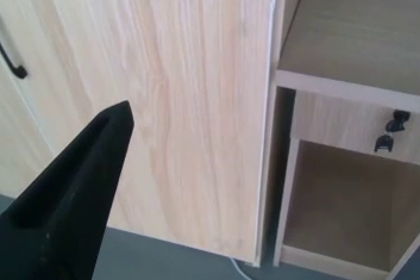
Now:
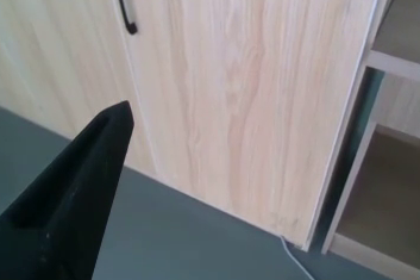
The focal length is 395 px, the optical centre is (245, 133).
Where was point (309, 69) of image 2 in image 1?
[219, 95]
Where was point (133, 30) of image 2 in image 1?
[22, 73]
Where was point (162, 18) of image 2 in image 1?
[51, 58]
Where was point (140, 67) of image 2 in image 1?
[41, 110]
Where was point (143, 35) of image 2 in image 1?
[34, 77]
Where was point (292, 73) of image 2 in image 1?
[202, 101]
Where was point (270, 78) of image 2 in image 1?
[181, 107]
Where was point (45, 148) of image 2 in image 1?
out of view
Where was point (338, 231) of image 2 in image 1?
[285, 243]
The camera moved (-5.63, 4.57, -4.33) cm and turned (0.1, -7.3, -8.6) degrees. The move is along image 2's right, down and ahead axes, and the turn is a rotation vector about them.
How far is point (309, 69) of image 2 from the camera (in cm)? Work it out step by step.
Same point in image 1: (219, 95)
Lens distortion: small
Corrected for the turn = (219, 95) rotated by (-0.1, 7.3, 8.6) degrees = (275, 96)
Disparity in x = 275 − 309 = -34 px
Pixels from centre = 275 − 245 = 30 px
Depth = (focal length × move right − pixels from centre × move ahead) / disparity = (395 × (-5.63) − 30 × (-4.33)) / (-34) = (-2223.85 − (-129.9)) / (-34) = -2093.95 / (-34) = 61.6 cm
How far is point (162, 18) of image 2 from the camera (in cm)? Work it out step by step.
Same point in image 1: (51, 58)
Lens distortion: small
Corrected for the turn = (51, 58) rotated by (-0.1, 7.3, 8.6) degrees = (122, 39)
Disparity in x = 122 − 162 = -40 px
Pixels from centre = 122 − 245 = -123 px
Depth = (focal length × move right − pixels from centre × move ahead) / disparity = (395 × (-5.63) − (-123) × (-4.33)) / (-40) = (-2223.85 − 532.59) / (-40) = -2756.44 / (-40) = 68.9 cm
